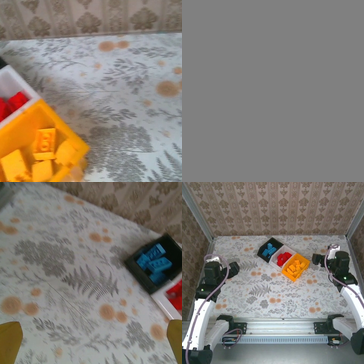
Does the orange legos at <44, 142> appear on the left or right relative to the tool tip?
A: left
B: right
A
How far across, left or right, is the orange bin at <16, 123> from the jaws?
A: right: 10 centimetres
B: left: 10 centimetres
B
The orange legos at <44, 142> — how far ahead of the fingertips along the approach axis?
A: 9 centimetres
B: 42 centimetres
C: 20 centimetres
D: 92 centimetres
C
